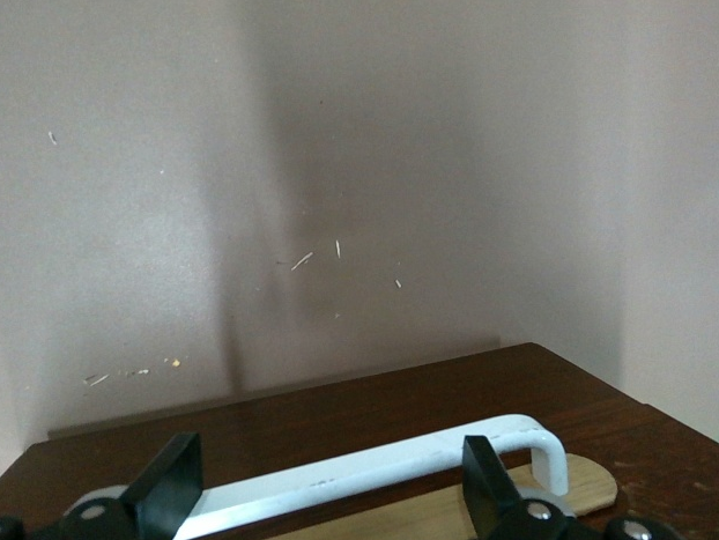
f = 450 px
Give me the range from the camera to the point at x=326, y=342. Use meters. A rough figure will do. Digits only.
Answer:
0.29
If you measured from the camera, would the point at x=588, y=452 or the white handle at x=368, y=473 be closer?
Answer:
white handle at x=368, y=473
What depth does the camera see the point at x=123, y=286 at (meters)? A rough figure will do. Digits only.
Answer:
0.26
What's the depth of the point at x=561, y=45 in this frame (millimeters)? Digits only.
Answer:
296
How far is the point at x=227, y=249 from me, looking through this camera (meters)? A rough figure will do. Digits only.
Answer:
0.27
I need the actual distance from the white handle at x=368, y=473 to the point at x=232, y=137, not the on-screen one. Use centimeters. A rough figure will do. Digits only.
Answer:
20
